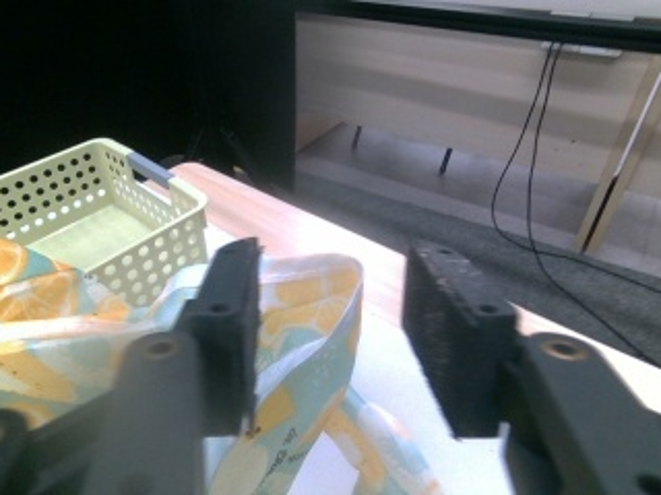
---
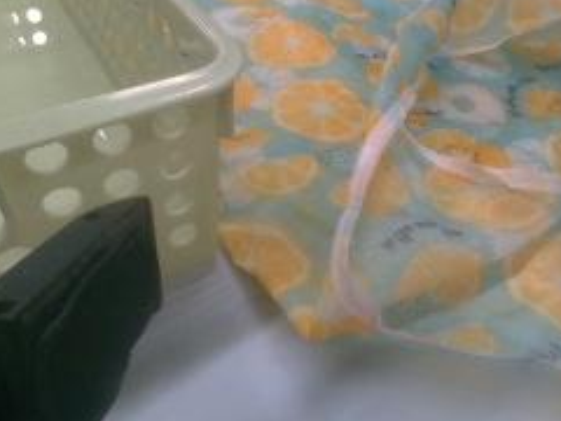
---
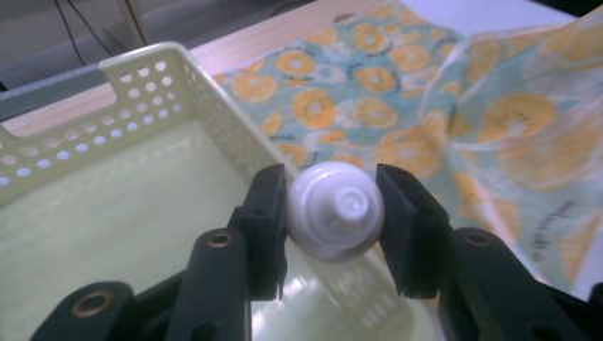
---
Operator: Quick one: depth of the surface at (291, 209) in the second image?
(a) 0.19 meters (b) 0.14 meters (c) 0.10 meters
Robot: (a)
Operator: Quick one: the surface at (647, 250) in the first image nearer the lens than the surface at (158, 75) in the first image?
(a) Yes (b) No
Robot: (b)
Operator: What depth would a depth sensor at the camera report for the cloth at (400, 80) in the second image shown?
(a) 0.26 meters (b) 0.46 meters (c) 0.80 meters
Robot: (a)
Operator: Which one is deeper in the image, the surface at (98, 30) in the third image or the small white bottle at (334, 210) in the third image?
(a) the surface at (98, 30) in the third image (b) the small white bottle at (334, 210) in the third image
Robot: (a)
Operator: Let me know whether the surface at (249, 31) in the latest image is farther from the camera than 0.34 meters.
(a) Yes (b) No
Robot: (a)
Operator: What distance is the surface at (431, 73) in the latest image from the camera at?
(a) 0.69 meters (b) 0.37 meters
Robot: (b)
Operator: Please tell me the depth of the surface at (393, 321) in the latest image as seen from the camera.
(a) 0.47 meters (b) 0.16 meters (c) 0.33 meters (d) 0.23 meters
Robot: (b)
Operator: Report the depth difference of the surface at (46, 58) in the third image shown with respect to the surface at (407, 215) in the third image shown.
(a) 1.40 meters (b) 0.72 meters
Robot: (a)
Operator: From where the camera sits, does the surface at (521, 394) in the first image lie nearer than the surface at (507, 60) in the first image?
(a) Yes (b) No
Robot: (a)
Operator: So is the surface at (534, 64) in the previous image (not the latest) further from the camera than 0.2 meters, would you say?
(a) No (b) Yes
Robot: (b)
